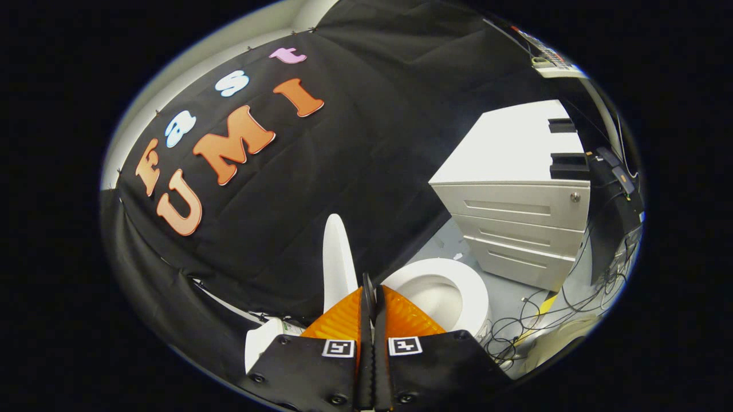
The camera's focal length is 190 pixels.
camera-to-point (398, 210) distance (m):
1.20
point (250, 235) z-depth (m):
0.88
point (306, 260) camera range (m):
1.06
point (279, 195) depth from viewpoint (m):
0.90
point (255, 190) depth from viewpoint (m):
0.84
